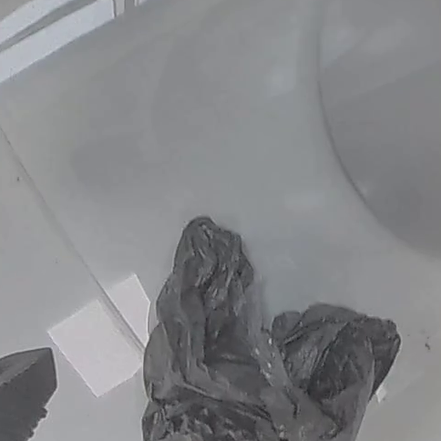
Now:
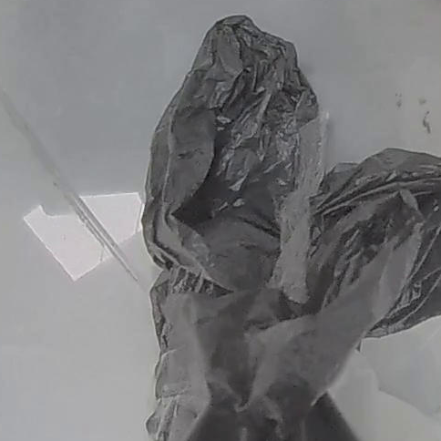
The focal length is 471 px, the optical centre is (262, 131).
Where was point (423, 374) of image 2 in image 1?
out of view
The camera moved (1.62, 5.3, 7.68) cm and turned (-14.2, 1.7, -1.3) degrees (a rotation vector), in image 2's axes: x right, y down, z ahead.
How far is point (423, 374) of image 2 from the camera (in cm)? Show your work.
Same point in image 1: out of view, so can't triangulate
Depth: about 17.2 cm
